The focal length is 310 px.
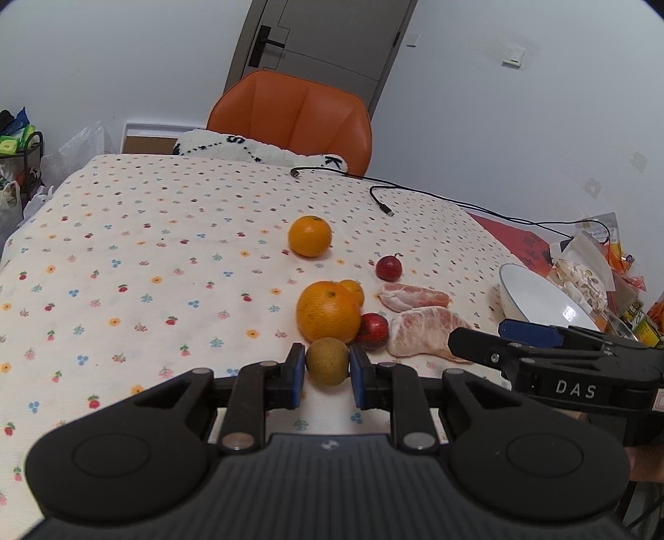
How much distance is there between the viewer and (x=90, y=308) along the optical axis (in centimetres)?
15.2

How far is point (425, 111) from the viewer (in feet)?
4.363

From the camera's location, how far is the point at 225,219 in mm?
289

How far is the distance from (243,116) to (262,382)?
34.40 inches

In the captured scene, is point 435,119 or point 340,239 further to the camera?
point 435,119

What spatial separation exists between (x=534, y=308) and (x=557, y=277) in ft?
0.716

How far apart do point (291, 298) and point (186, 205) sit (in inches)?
6.33

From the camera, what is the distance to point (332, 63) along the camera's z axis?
1.411m

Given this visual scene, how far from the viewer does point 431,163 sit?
51.99 inches

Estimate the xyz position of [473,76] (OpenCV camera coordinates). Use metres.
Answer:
(0.633, -0.890, 1.047)

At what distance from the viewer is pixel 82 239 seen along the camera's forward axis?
0.633ft

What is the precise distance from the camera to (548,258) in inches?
26.68

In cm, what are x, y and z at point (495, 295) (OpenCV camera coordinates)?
(20.9, 2.3, 35.2)

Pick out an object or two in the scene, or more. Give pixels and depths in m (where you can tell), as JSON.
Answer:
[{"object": "big orange", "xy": [329, 312], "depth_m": 0.184}, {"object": "middle-sized orange", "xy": [310, 236], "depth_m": 0.265}, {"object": "small orange", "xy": [353, 291]}, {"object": "table", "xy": [125, 270], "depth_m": 0.188}, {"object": "small brown-green fruit", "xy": [328, 362], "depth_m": 0.150}, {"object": "dark red fruit", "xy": [374, 330], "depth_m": 0.198}]

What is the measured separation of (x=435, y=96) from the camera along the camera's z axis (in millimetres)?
1256

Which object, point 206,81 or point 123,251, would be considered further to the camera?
point 206,81

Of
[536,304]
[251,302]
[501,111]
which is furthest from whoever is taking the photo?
[501,111]

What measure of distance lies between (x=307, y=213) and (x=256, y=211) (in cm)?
6.5
